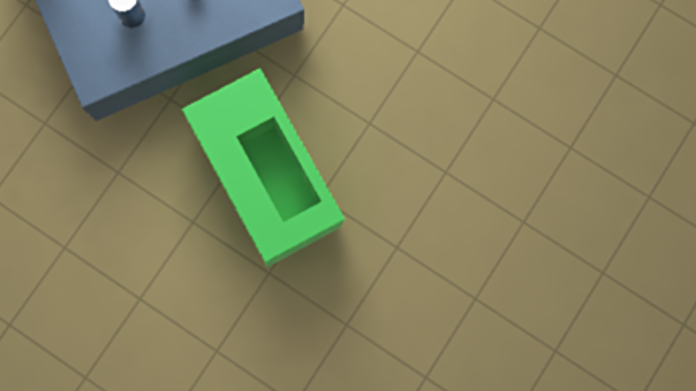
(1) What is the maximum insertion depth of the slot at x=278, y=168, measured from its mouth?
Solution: 0.020 m.
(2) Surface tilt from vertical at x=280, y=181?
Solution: 90°.
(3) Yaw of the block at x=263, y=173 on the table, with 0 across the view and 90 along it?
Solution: 61°.
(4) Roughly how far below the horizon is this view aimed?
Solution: 79°.
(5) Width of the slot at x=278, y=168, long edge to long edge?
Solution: 0.022 m.
